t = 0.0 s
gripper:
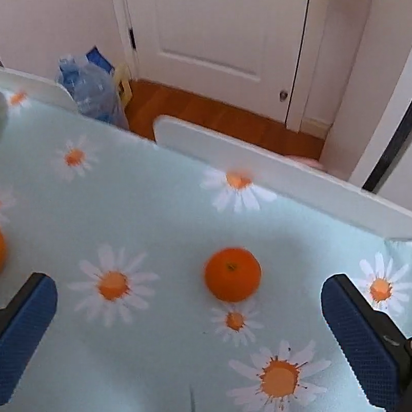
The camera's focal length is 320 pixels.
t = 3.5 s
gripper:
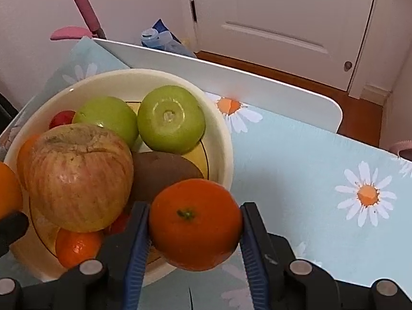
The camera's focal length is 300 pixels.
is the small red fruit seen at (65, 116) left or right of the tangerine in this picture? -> left
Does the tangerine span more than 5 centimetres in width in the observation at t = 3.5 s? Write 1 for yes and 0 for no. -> 0
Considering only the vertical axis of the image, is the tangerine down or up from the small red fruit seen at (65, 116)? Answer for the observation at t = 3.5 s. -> down
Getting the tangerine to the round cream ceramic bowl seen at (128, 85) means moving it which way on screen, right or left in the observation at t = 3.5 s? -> left
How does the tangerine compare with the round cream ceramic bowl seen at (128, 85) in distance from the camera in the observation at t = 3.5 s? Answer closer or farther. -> closer
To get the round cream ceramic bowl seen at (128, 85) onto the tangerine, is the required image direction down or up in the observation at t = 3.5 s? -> down
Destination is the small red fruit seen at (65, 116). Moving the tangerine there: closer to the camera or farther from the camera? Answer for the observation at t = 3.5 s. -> farther
